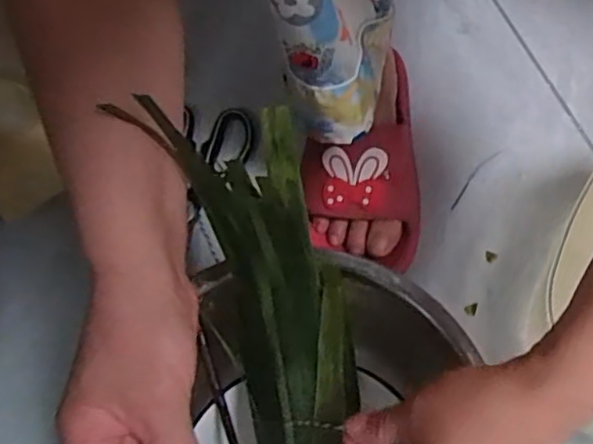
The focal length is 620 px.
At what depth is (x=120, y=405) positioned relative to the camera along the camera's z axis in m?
0.308

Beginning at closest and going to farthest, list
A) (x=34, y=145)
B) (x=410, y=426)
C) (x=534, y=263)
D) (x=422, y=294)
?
(x=410, y=426) → (x=422, y=294) → (x=534, y=263) → (x=34, y=145)

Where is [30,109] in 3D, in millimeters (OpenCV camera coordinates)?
(-219, -96, 568)

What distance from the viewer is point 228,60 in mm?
617

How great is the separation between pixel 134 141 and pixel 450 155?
0.333 meters

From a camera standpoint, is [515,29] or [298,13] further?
[515,29]

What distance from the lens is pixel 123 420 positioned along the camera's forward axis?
0.310 metres

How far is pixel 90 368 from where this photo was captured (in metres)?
0.313

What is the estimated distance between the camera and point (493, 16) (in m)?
0.622

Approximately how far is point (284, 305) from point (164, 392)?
0.317ft

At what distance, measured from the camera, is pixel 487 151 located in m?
0.573

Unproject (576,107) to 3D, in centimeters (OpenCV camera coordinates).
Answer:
(27.4, -11.2, 57.1)

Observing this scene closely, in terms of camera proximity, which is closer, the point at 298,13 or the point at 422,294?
the point at 298,13

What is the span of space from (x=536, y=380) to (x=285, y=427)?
191mm

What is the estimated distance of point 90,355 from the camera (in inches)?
12.44

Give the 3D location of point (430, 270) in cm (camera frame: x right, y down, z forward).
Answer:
(12.0, 4.2, 54.0)

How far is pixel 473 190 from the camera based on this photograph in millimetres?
561

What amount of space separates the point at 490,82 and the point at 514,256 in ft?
0.606

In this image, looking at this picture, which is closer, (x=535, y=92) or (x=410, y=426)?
(x=410, y=426)

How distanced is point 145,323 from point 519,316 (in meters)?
0.322

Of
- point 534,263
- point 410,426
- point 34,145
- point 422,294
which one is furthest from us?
point 34,145

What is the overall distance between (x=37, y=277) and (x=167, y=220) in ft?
1.021

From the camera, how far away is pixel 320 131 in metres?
0.451
